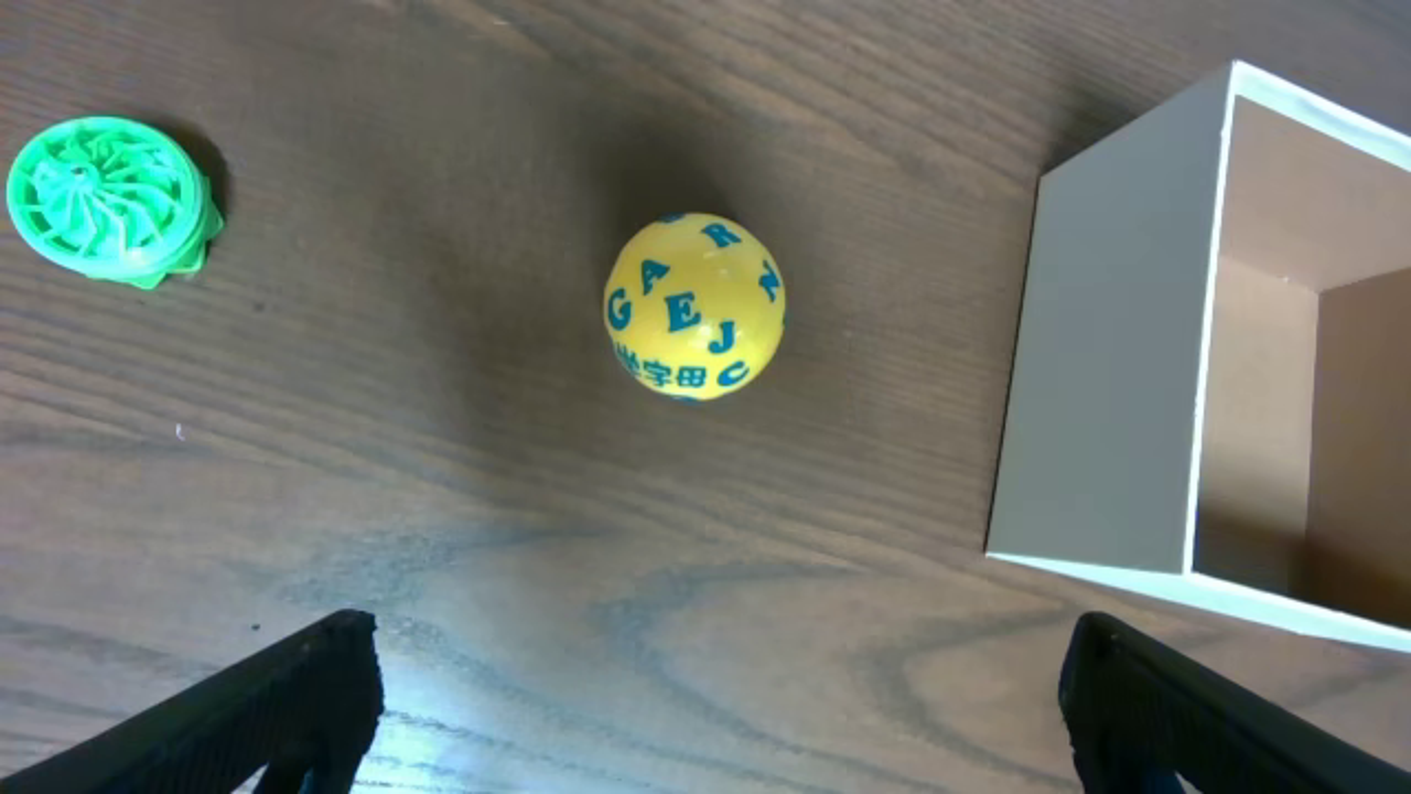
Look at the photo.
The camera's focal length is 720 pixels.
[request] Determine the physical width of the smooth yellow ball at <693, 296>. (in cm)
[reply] ~6.1 cm
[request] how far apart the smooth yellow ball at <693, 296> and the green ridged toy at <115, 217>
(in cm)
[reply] ~18.4 cm
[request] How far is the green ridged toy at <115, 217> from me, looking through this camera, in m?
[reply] ~0.224 m
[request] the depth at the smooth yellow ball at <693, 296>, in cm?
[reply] ~23.0 cm
